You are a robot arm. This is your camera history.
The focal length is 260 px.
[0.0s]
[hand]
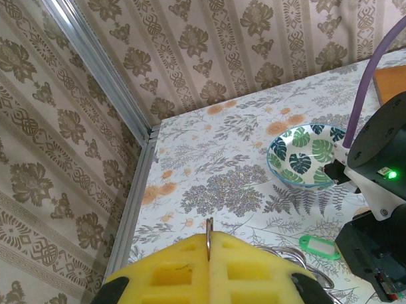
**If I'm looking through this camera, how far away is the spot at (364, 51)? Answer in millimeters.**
571 millimetres.

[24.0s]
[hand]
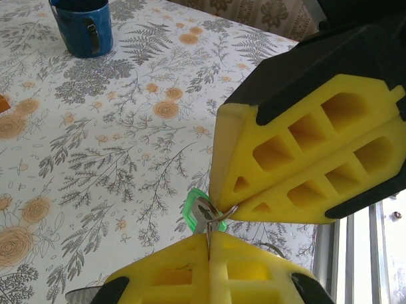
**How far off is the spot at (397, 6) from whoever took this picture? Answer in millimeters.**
73 millimetres.

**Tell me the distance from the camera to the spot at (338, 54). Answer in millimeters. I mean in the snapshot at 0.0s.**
578 millimetres.

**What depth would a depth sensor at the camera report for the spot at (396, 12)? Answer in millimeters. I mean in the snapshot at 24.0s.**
73 millimetres.

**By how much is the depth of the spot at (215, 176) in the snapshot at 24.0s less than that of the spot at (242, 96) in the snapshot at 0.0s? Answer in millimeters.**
544 millimetres.

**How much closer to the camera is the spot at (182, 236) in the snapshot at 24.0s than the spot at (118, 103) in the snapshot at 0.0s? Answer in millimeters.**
345 millimetres.

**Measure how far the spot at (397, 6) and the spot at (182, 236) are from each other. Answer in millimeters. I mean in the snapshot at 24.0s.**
272 millimetres.

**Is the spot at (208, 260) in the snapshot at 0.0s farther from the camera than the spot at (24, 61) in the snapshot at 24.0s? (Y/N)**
N.

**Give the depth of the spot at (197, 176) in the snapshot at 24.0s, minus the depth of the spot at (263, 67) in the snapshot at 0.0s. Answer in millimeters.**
-262 millimetres.

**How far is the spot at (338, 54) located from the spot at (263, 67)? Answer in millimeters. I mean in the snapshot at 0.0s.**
170 millimetres.

